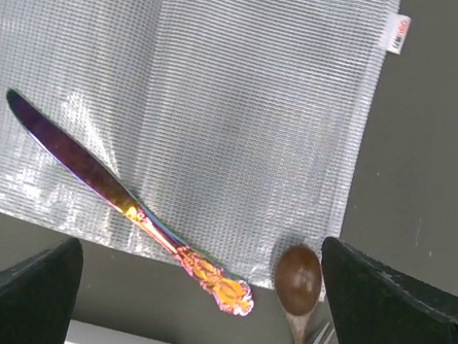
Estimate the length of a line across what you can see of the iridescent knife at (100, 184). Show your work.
True span ≈ 21.8 cm
Edges: (12, 111), (250, 310)
Span in the image = √((250 − 12)² + (310 − 111)²) = 310 px
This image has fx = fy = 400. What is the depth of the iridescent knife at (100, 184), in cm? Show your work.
Distance = focal length × true span ÷ span in the image = 400 × 21.8 ÷ 310 = 28.1 cm
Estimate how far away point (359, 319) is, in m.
0.114
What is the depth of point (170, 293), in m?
0.282
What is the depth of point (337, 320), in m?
0.133
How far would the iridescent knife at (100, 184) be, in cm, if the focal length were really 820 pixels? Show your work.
Distance = focal length × true span ÷ span in the image = 820 × 21.8 ÷ 310 = 57.7 cm
